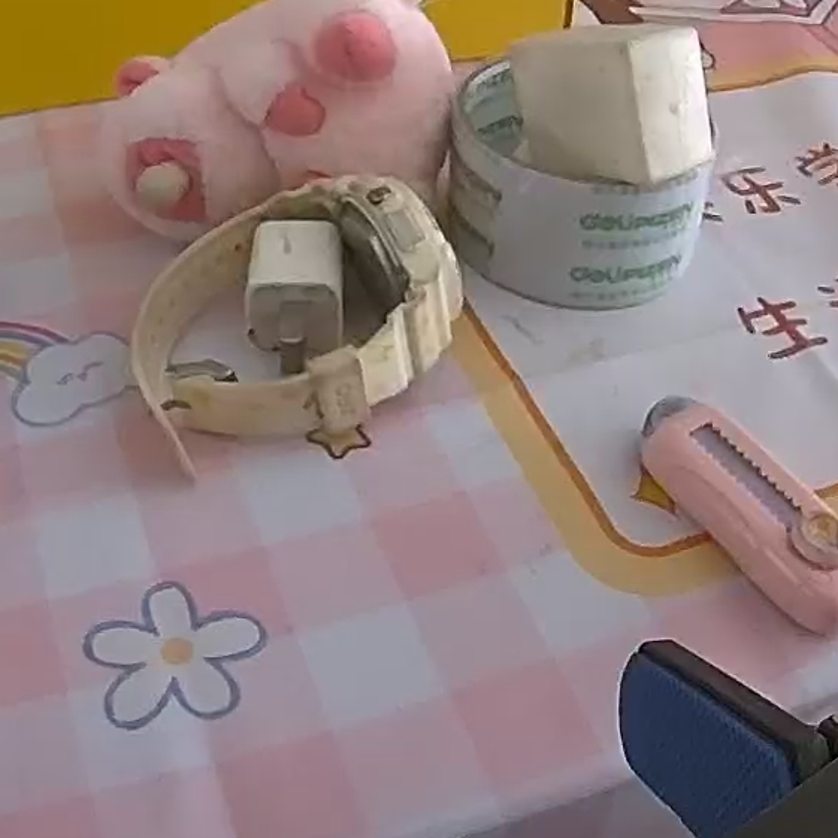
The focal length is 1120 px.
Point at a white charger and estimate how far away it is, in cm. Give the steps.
Position in the image: (293, 269)
Edge pixels: (245, 296), (342, 296)
Apparent span = 342 - 245 = 97 px
Actual span ≈ 2.6 cm
Depth = focal length · actual span / apparent span = 1120 · 2.6 / 97 = 30.0 cm
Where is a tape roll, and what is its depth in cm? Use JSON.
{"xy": [574, 221], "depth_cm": 30.4}
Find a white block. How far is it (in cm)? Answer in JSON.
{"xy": [619, 102], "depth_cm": 28.3}
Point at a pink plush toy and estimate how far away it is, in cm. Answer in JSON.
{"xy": [283, 94], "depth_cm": 30.7}
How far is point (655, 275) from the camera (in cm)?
31.9
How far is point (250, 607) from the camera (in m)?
0.255
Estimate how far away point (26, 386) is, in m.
0.311
